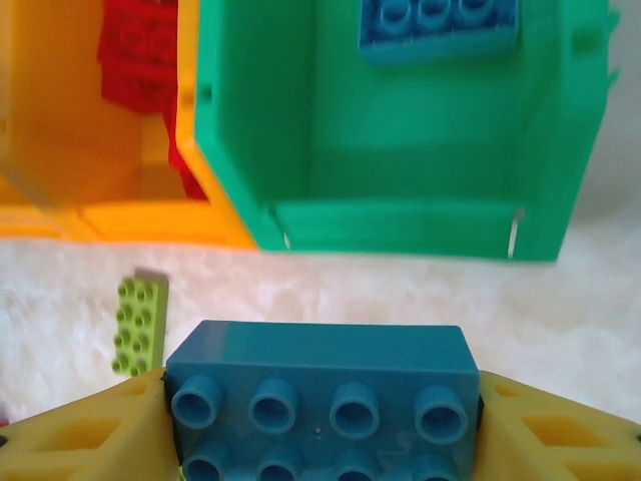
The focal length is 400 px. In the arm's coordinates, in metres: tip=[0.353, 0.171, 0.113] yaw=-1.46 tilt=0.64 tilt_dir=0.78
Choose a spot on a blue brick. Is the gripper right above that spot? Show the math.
Blue brick: pixel (321, 355)
Where the gripper would land: (323, 393)
Gap right in the picture: about 0.005 m
Gap up in the picture: about 0.012 m
Picture right, in the arm's axes = (cos(yaw), sin(yaw)) = (cos(-1.46), sin(-1.46)) = (0.111, -0.994)
Picture up, in the arm's axes = (-sin(yaw), cos(yaw)) = (0.994, 0.111)
Move = gap right * picture right + gap up * picture up = 0.005 * (0.111, -0.994) + 0.012 * (0.994, 0.111) = (0.012, -0.004) m
Target = tip + move = (0.353, 0.171) + (0.012, -0.004) = (0.365, 0.167) m
Length of the move = sqrt(0.012^2 + (-0.004)^2) = 0.013 m
Lined up (within 0.02 m)? 0.013 < 0.02, so yes
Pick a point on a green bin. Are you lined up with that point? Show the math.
Green bin: pixel (401, 225)
Where the gripper would land: (323, 393)
Gap right in the picture: about 0.004 m
Gap up in the picture: about 0.045 m
Picture right, in the arm's axes = (cos(yaw), sin(yaw)) = (cos(-1.46), sin(-1.46)) = (0.111, -0.994)
Picture up, in the arm's axes = (-sin(yaw), cos(yaw)) = (0.994, 0.111)
Move = gap right * picture right + gap up * picture up = 0.004 * (0.111, -0.994) + 0.045 * (0.994, 0.111) = (0.045, 0.001) m
Target = tip + move = (0.353, 0.171) + (0.045, 0.001) = (0.398, 0.172) m
Length of the move = sqrt(0.045^2 + 0.001^2) = 0.045 m
Lined up (within 0.02 m)? 0.045 >= 0.02, so no
